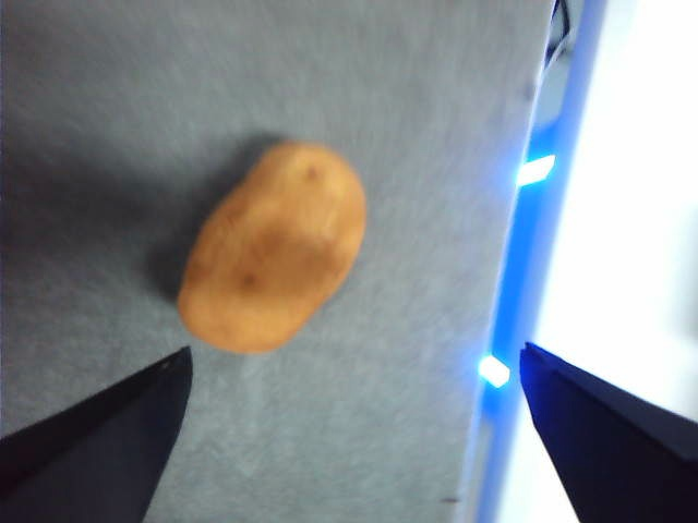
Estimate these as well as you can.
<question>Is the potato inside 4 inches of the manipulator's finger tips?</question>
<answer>Yes</answer>
